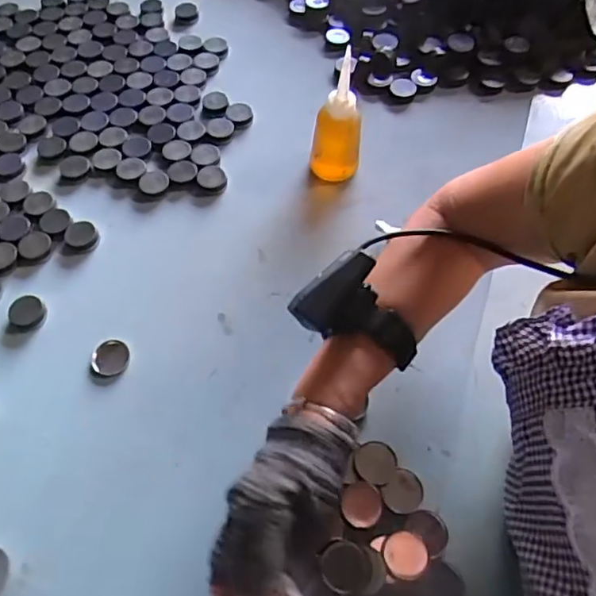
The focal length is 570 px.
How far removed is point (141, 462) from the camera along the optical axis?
49.3 cm

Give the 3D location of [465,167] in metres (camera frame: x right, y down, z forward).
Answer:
(0.197, -0.155, 0.670)

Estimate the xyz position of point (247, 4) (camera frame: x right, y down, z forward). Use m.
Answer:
(-0.075, -0.431, 0.801)

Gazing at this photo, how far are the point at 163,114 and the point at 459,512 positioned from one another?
0.54 meters

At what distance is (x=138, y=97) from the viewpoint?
2.283 feet

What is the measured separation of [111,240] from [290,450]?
1.050 ft

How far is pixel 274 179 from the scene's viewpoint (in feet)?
2.16

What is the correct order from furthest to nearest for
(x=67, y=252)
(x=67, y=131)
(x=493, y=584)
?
(x=67, y=131) → (x=67, y=252) → (x=493, y=584)

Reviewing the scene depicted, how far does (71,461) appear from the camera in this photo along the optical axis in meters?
0.49

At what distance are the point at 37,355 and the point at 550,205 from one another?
44.9cm

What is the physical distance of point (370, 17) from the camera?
29.60 inches

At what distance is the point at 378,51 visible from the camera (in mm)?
717

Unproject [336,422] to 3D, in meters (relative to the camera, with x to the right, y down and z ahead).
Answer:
(0.027, 0.089, 0.417)

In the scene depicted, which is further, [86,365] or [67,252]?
[67,252]

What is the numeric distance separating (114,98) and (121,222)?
0.19m

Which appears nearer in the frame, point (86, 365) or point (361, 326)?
point (361, 326)

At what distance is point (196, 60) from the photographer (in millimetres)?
729

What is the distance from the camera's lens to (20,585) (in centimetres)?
44.0

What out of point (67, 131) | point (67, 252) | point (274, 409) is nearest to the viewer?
point (274, 409)

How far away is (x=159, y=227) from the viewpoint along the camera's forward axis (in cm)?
60.5

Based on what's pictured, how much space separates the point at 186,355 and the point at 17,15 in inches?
23.54

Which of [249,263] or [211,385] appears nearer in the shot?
[211,385]

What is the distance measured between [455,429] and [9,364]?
0.41 meters
